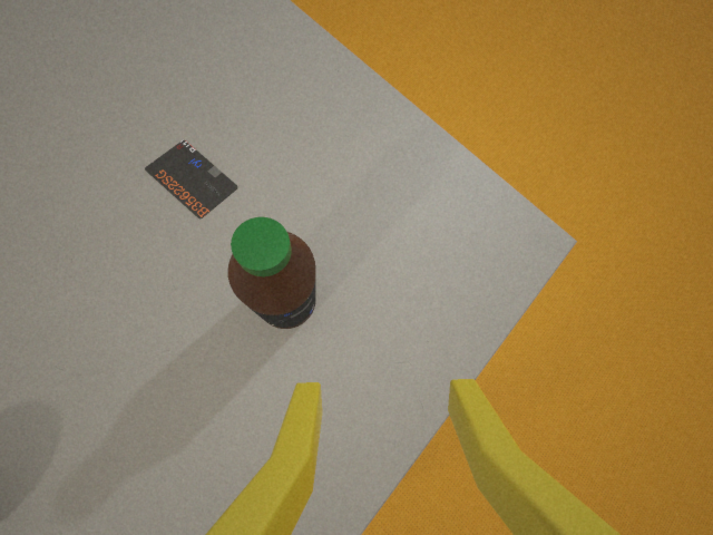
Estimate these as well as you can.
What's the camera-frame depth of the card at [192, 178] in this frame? 14 in.
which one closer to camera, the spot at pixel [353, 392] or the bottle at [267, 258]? The bottle at [267, 258].
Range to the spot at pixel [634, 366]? 51 in.
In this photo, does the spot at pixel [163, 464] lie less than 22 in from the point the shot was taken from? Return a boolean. True
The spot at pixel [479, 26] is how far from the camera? 70 in.
